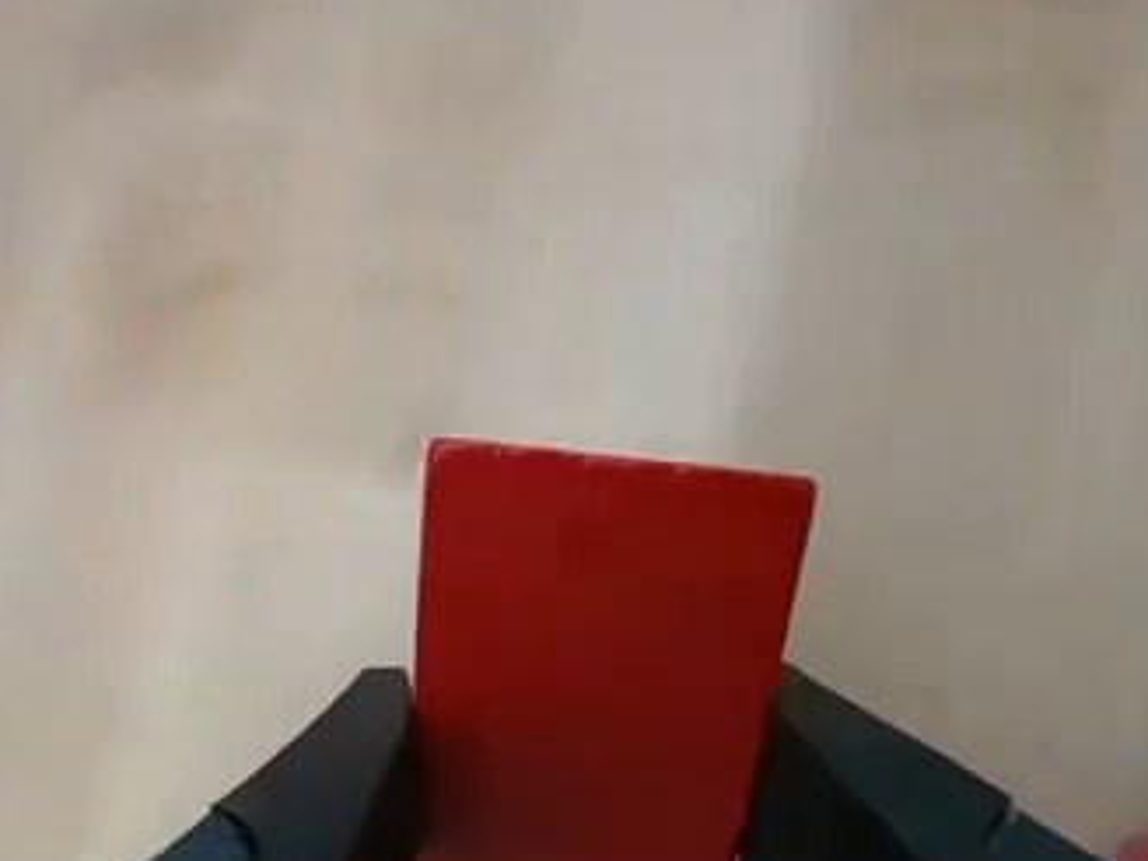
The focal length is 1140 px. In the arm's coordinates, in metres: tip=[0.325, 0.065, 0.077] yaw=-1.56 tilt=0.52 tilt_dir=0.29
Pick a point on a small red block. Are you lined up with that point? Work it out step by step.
Small red block: at (593, 743)
Spot straight below the gripper: (557, 742)
Gap right in the picture ≈ 0.004 m
Gap up in the picture ≈ 0.000 m
Picture right, in the arm's axes = (cos(yaw), sin(yaw)) = (cos(-1.56), sin(-1.56)) = (0.011, -1.000)
Picture up, in the arm's axes = (-sin(yaw), cos(yaw)) = (1.000, 0.011)
Move = gap right · picture right + gap up · picture up = 0.004 · (0.011, -1.000) + 0.000 · (1.000, 0.011) = (0.000, -0.004) m
Target = tip + move = (0.325, 0.065) + (0.000, -0.004) = (0.325, 0.061) m
Distance to move = √(0.000² + (-0.004)²) = 0.004 m
Lined up (within 0.02 m)? 0.004 < 0.02, so yes
